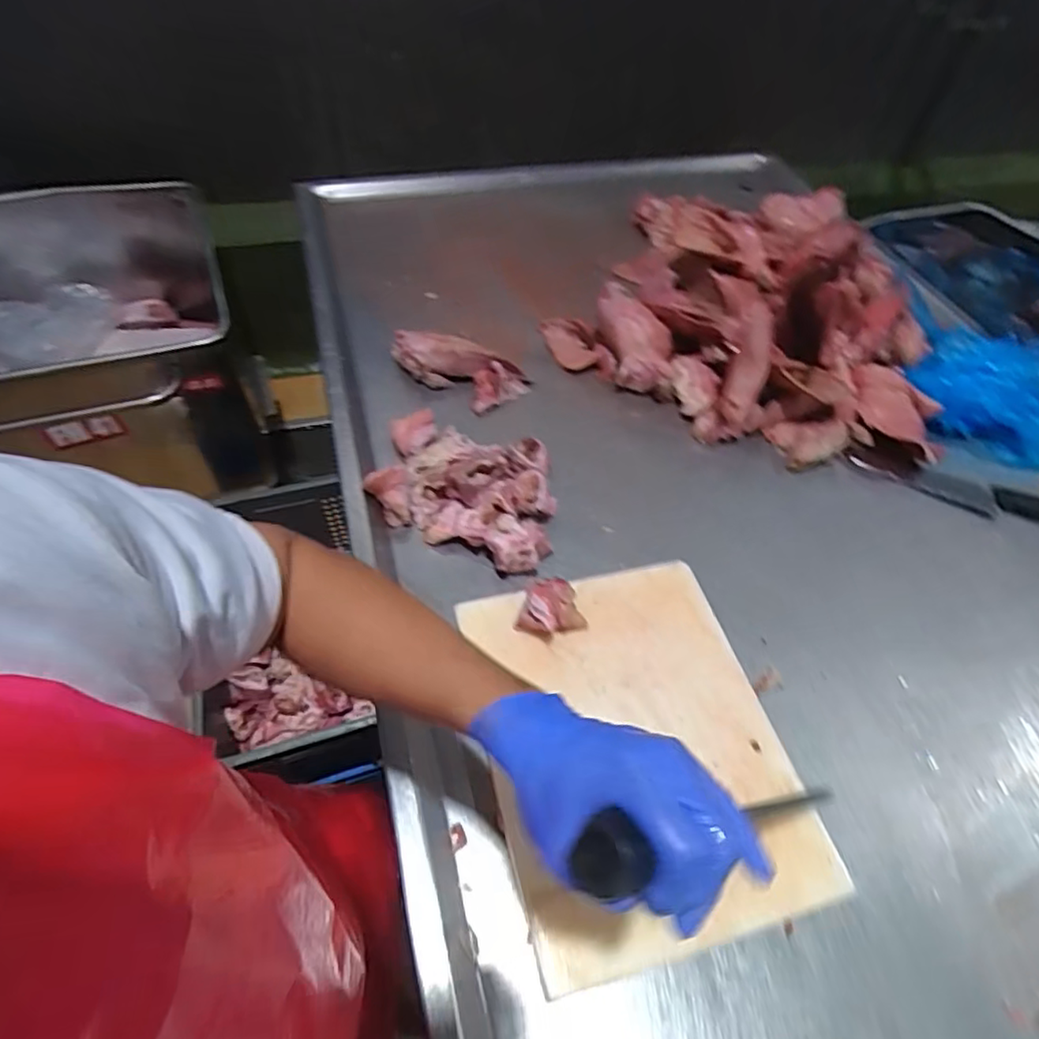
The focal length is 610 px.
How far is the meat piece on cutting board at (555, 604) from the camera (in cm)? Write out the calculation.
Edge pixels: (515, 623), (587, 623)
Actual span ≈ 8.1 cm
Span in the image = 587 − 515 = 72 px
Depth = focal length × actual span ÷ span in the image = 610 × 8.1 ÷ 72 = 68.6 cm
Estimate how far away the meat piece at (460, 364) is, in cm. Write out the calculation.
Edge pixels: (394, 332), (516, 398)
Actual span ≈ 21.5 cm
Span in the image = √((516 − 394)² + (398 − 332)²) = 139 px
Depth = focal length × actual span ÷ span in the image = 610 × 21.5 ÷ 139 = 94.4 cm
